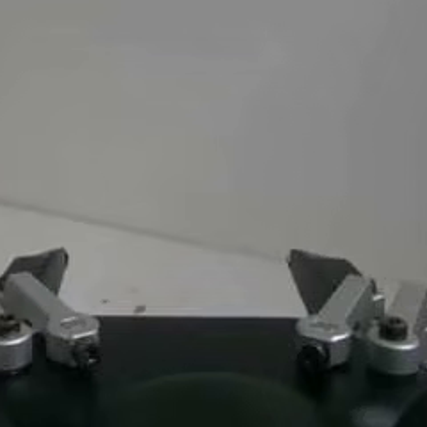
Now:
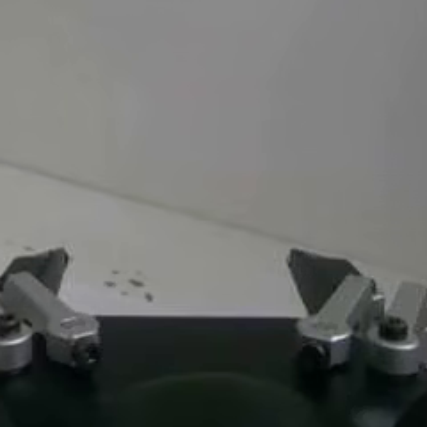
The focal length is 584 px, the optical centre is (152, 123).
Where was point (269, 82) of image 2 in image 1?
[306, 126]
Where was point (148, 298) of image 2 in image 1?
hidden
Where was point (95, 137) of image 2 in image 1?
[147, 186]
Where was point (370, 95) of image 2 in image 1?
[401, 132]
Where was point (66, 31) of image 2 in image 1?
[114, 91]
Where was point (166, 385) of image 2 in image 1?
on the gripper
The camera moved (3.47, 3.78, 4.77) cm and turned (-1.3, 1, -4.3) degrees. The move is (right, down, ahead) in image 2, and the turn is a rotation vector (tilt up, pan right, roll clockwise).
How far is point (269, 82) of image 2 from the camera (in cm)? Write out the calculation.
Match in image 1: (306, 126)
Lens distortion: small
With the camera's turn undone = (306, 126) rotated by (1.3, -1, 4.3) degrees = (295, 124)
Parallax in y = 124 - 82 = 42 px
Pixels from centre = 124 - 123 = 1 px
Depth = (focal length * move down - pixels from centre * move ahead) / parallax = (584 * 3.78 - 1 * 4.77) / 42 = (2207.52 - 4.77) / 42 = 2202.75 / 42 = 52.4 cm
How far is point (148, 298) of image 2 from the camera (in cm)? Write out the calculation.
Match in image 1: hidden, so can't triangulate
Estimated depth ≈ 39.9 cm
